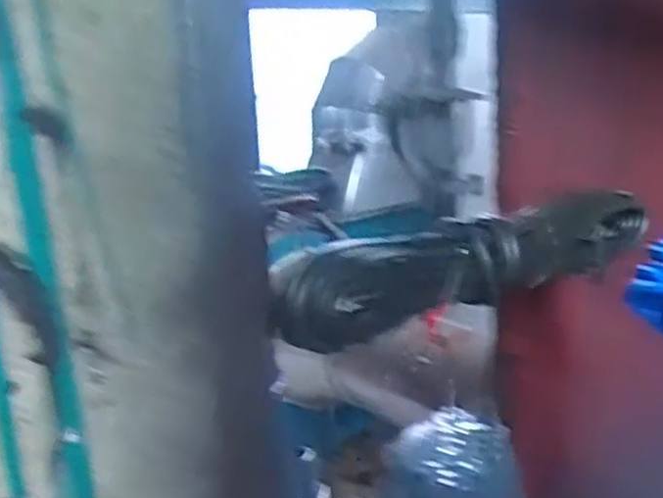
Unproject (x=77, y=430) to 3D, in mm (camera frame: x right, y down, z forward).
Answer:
(-132, 94, 406)

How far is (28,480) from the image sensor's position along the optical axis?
1.303ft

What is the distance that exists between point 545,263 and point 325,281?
21.7 centimetres

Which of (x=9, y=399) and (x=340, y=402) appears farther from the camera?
(x=340, y=402)

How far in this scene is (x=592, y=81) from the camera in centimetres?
122.4

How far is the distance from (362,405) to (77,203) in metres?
2.345

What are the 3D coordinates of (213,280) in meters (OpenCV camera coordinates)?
(-0.068, 0.019, 0.454)

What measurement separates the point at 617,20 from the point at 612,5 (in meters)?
0.024

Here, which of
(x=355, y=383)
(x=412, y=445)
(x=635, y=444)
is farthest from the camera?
(x=355, y=383)

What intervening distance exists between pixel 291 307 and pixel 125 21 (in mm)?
225

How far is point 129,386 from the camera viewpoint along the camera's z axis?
1.374 feet

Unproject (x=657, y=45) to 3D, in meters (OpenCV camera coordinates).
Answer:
(0.516, -0.322, 1.239)

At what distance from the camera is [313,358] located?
2.587m

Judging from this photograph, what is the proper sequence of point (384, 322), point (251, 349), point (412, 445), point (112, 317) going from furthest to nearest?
point (412, 445), point (384, 322), point (251, 349), point (112, 317)

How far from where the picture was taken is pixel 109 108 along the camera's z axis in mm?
390

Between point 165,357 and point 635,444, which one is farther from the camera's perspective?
point 635,444

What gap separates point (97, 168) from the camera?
1.281 ft

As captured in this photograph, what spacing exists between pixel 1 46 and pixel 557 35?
0.987 m

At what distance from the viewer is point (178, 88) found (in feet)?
1.372

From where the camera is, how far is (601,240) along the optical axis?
680mm

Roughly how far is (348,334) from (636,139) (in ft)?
2.849

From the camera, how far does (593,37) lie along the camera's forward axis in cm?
122.2

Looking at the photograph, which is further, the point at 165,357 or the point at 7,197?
the point at 165,357
